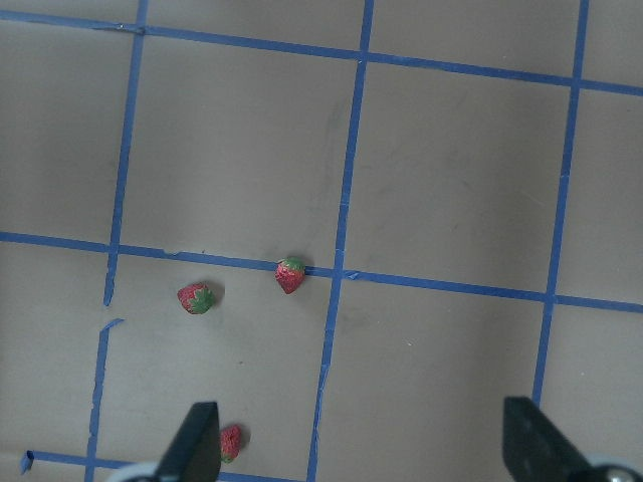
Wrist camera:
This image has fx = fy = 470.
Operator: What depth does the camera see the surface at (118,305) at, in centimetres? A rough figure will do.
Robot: ~51 cm
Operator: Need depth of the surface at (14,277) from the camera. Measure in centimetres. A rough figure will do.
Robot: ~50 cm
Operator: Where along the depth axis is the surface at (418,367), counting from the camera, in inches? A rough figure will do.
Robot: ~20 in
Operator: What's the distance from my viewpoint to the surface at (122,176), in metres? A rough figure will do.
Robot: ~0.50 m
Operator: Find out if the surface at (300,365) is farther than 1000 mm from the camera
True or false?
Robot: False
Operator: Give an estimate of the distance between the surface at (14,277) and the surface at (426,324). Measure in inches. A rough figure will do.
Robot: ~18 in
